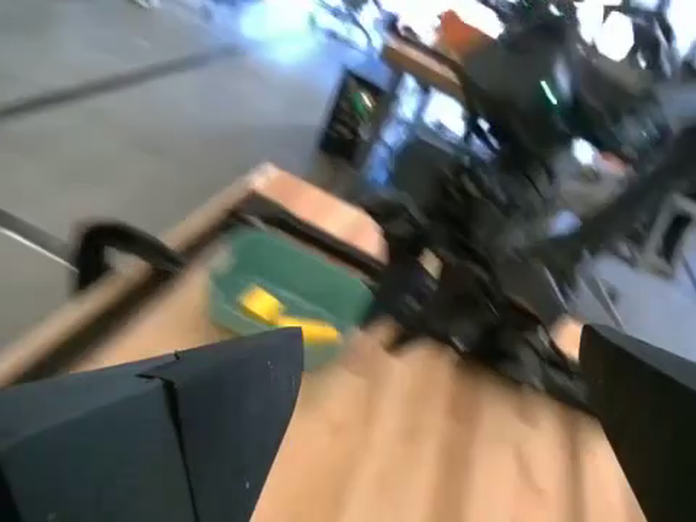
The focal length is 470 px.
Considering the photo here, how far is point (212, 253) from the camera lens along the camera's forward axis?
0.559 m

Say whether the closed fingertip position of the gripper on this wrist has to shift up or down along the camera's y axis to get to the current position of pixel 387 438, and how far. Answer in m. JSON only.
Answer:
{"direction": "down", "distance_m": 0.152}

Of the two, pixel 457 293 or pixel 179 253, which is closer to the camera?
pixel 457 293

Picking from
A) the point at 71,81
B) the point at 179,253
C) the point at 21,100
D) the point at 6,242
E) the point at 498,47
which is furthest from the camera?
the point at 71,81

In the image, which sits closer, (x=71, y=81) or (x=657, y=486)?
(x=657, y=486)

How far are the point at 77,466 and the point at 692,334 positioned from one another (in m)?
3.368

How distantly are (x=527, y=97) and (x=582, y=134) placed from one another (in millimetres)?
80

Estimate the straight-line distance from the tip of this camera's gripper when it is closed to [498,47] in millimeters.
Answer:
249

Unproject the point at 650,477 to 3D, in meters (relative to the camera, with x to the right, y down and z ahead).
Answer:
(0.053, 0.038, 0.076)

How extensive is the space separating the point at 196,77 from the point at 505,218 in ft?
9.825

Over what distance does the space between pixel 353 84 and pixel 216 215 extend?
2.025 metres

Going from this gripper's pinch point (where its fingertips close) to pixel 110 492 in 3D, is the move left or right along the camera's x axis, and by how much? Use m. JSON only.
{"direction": "left", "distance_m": 0.046}

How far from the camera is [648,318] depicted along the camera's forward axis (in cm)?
257.6

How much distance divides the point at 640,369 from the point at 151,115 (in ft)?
8.835

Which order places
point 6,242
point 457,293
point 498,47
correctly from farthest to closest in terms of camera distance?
point 6,242, point 457,293, point 498,47

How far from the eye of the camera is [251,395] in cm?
8.1

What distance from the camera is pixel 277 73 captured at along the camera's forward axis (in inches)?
134.61

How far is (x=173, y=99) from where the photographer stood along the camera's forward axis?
2648 mm

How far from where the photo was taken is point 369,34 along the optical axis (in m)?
4.133

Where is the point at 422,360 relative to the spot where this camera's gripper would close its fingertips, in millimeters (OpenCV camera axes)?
(66, 96, 436)

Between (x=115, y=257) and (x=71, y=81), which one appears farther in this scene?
(x=71, y=81)

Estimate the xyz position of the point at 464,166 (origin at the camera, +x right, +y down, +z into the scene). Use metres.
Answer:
(0.075, -0.061, 0.295)

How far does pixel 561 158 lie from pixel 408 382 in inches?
11.47

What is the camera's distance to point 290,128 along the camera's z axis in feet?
9.365

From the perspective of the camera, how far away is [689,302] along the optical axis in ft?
9.645

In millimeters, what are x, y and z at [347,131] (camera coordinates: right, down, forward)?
(2, -675, 2471)

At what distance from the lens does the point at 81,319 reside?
0.431m
